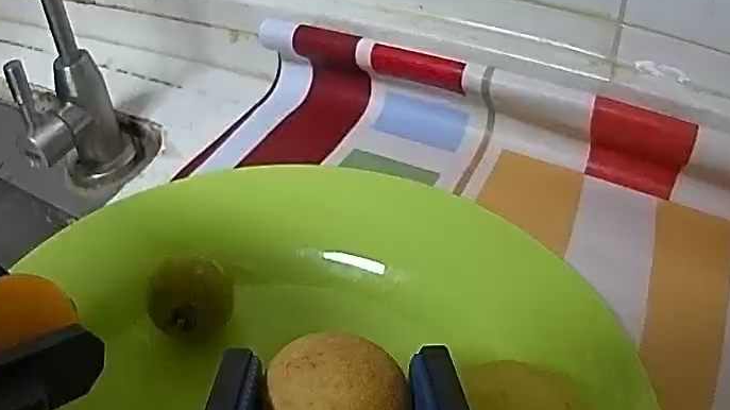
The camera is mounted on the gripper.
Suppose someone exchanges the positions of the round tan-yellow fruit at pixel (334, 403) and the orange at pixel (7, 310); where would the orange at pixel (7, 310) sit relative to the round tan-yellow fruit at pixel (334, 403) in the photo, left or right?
right
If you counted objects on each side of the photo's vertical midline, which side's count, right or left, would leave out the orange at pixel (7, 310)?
right
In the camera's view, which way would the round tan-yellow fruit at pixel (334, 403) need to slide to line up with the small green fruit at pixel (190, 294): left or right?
left
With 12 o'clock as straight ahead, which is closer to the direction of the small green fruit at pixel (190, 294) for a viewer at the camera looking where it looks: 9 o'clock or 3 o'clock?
9 o'clock
